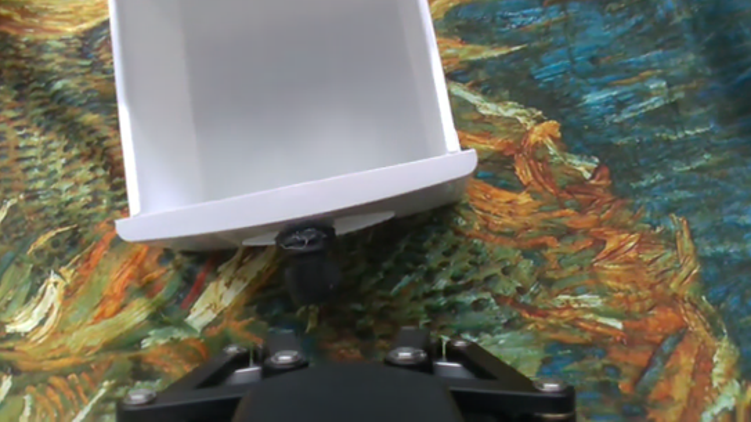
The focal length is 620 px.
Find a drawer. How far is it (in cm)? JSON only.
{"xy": [269, 76], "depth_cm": 39.1}
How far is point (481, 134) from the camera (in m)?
0.38
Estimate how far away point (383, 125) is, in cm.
37.7
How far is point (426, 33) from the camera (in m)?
0.30
